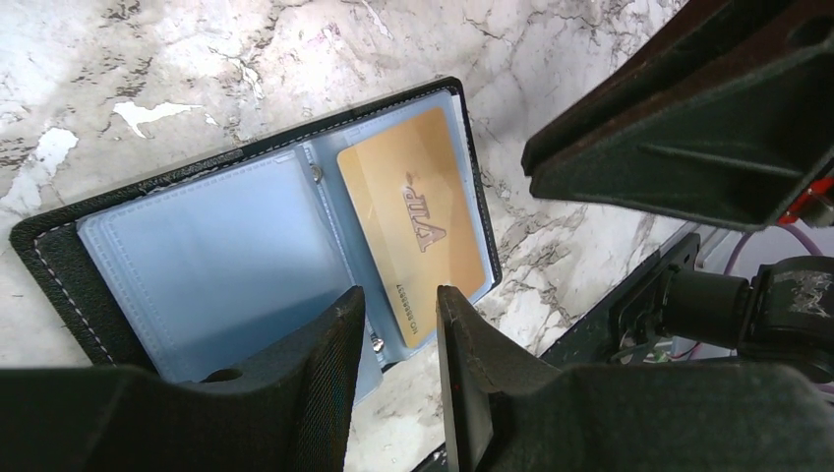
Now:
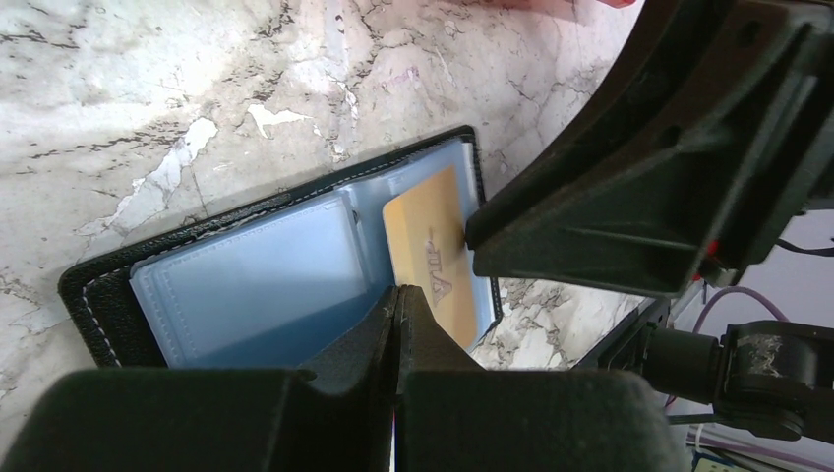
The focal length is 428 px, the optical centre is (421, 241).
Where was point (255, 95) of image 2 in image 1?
[120, 92]
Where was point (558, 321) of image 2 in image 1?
[554, 278]
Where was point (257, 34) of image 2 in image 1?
[107, 19]
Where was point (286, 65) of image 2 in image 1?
[155, 50]
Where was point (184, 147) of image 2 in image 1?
[37, 165]
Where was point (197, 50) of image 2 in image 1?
[27, 50]
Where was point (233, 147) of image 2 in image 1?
[102, 154]
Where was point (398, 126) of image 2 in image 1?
[320, 97]
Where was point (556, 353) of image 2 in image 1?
[554, 312]
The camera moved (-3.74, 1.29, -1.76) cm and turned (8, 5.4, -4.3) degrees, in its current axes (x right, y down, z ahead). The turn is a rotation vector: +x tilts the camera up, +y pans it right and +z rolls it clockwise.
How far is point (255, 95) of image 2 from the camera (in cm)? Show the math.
In image 1: (120, 92)
Lens distortion: small
With the camera's turn undone = (120, 92) rotated by (-8, -5.4, 4.3) degrees = (81, 124)
Shift in x = 81 - 255 = -174 px
Pixels from centre = 81 - 421 = -340 px
Depth = (focal length * move right - pixels from centre * move ahead) / shift = (428 * (-3.74) - (-340) * (-1.76)) / (-174) = (-1600.72 - 598.4) / (-174) = -2199.12 / (-174) = 12.6 cm
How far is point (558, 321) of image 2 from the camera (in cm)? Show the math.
In image 1: (554, 278)
Lens distortion: small
With the camera's turn undone = (554, 278) rotated by (-8, -5.4, 4.3) degrees = (508, 346)
Shift in x = 508 - 558 = -50 px
Pixels from centre = 508 - 421 = 87 px
Depth = (focal length * move right - pixels from centre * move ahead) / shift = (428 * (-3.74) - 87 * (-1.76)) / (-50) = (-1600.72 - (-153.12)) / (-50) = -1447.6 / (-50) = 29.0 cm
